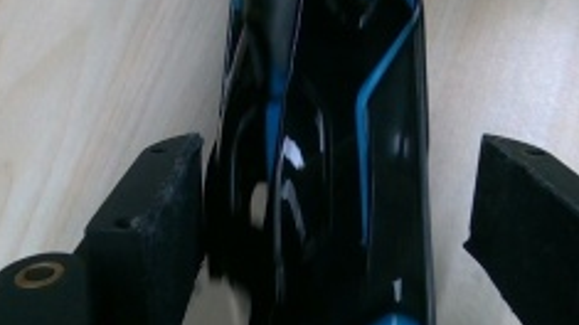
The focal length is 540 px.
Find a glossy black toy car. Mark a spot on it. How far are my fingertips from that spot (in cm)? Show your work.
Where the fingertips would meet: at (338, 173), depth ≈ 11.4 cm
Glossy black toy car: at (316, 168), depth ≈ 7.9 cm
Forward = object depth - fingertip depth = 7.9 - 11.4 = -3.5 cm
Right of the fingertips ≈ -0.6 cm
Down from the fingertips ≈ -0.3 cm
Straight-line distance = sqrt(forward^2 + right^2 + down^2) = sqrt((-3.5)^2 + (-0.6)^2 + (-0.3)^2) = 3.6 cm
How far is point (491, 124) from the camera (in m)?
0.140
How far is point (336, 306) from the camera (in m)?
0.076
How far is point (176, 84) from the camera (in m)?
0.147
